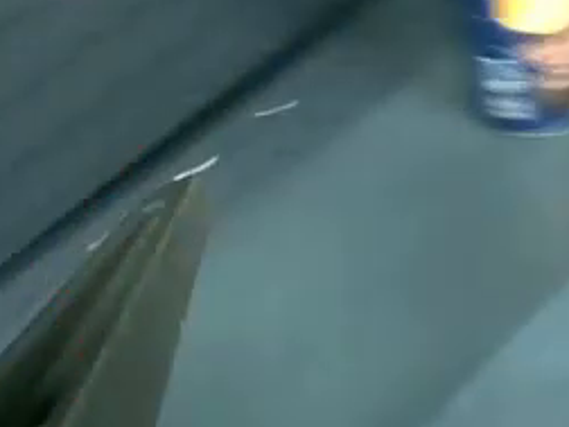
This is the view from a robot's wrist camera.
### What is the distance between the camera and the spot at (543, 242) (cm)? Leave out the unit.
31.4

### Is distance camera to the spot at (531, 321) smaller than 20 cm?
no

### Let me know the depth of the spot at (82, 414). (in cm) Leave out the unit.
9.0

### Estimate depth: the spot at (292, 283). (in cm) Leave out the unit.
34.8

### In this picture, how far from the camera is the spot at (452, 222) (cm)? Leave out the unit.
34.0

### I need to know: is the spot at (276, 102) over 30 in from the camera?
no

